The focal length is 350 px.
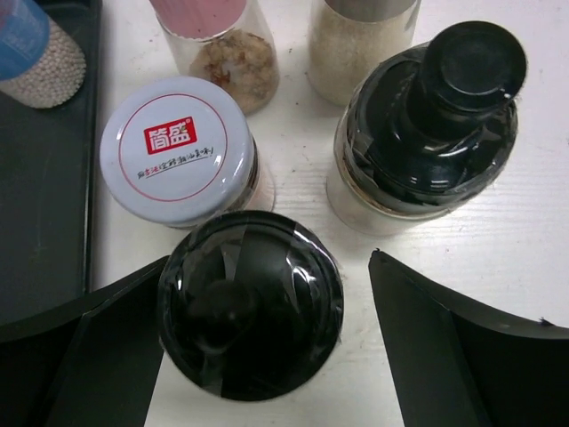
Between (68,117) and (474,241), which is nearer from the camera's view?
(474,241)

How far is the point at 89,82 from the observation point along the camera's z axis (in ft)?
0.823

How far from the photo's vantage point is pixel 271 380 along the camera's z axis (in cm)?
9.6

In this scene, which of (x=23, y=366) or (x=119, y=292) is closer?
(x=23, y=366)

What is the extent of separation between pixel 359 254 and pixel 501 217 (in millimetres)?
92

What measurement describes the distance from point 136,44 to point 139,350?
230 millimetres

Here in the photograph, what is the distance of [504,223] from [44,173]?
30.9cm

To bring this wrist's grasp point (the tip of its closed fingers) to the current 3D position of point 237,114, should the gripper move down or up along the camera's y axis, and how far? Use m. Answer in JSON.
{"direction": "up", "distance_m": 0.060}

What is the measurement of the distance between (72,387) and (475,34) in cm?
12.6

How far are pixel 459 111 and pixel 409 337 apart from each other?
65 millimetres

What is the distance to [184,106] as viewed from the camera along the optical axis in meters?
0.139

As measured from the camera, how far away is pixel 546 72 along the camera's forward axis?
0.749ft

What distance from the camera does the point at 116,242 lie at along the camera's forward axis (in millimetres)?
231

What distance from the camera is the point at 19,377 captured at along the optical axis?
0.201 ft

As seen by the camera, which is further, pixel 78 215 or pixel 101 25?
pixel 101 25

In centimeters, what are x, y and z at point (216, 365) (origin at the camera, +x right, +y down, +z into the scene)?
(-1.9, 4.0, 9.3)

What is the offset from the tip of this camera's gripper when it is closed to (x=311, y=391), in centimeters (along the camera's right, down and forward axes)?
(2.0, 8.6, 6.0)

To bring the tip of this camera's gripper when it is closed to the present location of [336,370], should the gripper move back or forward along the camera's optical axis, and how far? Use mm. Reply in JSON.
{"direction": "forward", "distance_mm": 61}

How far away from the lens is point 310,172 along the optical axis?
0.229 meters

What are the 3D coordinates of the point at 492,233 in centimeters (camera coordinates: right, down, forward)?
(12.8, 1.0, 21.5)

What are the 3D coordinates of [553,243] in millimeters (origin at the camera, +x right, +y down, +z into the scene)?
(164, 16, 212)

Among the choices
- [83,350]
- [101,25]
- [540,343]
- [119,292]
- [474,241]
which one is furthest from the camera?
[101,25]

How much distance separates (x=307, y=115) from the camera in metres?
0.235

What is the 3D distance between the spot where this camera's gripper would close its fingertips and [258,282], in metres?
0.051

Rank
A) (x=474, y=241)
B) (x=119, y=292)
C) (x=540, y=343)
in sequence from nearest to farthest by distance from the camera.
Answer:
(x=540, y=343) < (x=119, y=292) < (x=474, y=241)

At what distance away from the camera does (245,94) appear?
217mm

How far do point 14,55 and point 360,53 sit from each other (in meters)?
0.197
